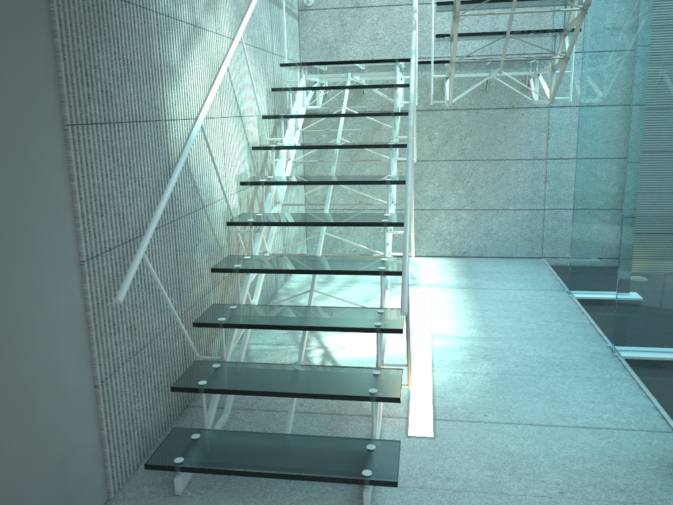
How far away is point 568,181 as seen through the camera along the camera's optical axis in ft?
12.8

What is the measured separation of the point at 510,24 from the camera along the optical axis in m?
3.26

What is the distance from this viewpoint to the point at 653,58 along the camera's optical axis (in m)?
2.45

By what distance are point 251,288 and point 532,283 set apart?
2003 millimetres

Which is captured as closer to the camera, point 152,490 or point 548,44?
point 152,490

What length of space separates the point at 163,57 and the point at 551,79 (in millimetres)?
2440

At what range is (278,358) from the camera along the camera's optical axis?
298cm

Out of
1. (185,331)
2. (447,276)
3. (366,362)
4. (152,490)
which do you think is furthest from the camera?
(447,276)

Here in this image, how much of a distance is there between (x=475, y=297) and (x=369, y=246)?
1329mm

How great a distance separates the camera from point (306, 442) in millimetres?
2016

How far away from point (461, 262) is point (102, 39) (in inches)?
137

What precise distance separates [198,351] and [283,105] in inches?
84.9

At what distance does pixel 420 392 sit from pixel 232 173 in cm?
147

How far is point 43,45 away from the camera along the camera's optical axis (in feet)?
5.18

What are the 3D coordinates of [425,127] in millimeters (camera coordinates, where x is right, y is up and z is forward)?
(719, 848, 4702)

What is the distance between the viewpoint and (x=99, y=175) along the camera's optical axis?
1829 mm

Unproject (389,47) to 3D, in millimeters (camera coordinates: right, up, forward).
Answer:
(419, 1462, 4615)

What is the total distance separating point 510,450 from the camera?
2131mm

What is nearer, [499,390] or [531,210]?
[499,390]

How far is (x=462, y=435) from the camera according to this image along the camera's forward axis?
224cm

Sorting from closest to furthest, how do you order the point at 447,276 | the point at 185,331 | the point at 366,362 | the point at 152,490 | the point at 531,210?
the point at 152,490 < the point at 185,331 < the point at 366,362 < the point at 447,276 < the point at 531,210

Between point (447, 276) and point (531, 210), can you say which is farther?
point (531, 210)

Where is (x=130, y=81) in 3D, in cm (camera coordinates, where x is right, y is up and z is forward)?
(-71, 52, 202)
